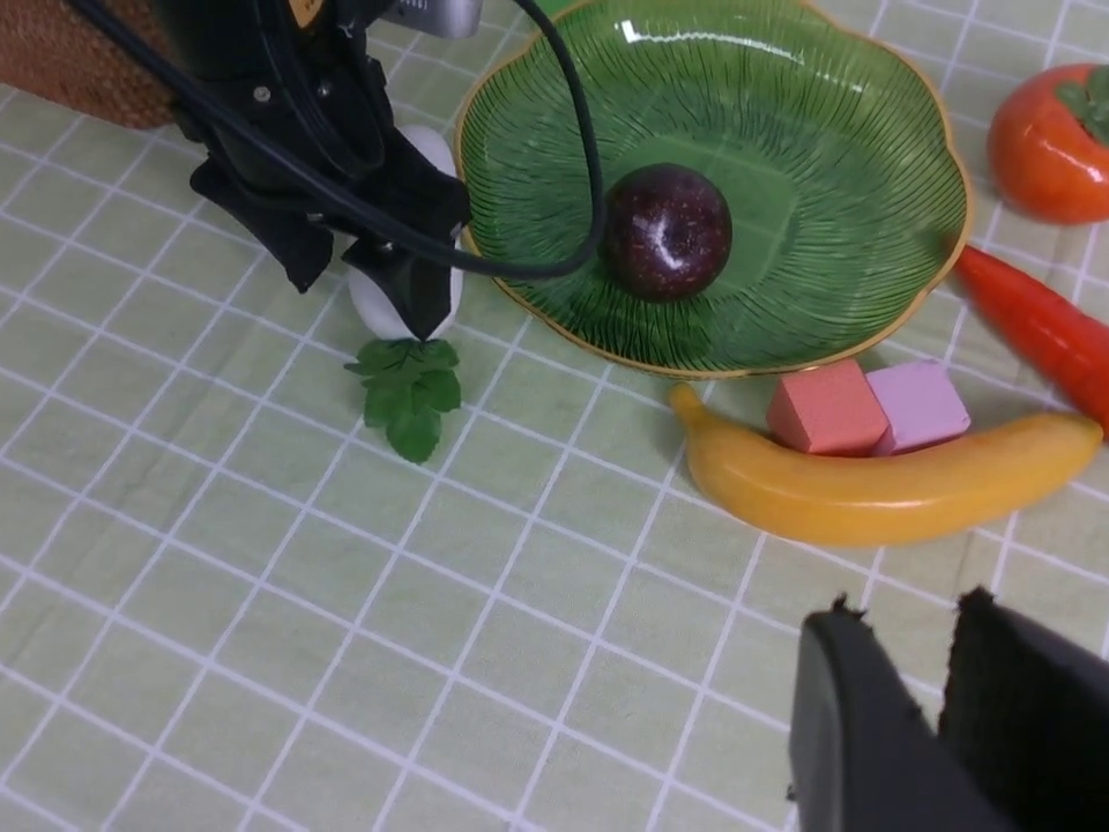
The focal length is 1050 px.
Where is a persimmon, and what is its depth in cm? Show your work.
Position in the image: (1087, 134)
Endpoints: (1078, 63), (1094, 222)
Size in pixels = √((1094 − 1078)² + (222 − 63)²) = 160 px
Actual size ≈ 7.8 cm
Depth = focal length × actual size ÷ size in pixels = 1050 × 7.8 ÷ 160 = 51.2 cm
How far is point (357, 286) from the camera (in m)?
0.489
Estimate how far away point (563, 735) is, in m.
0.428
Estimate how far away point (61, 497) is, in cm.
48.6
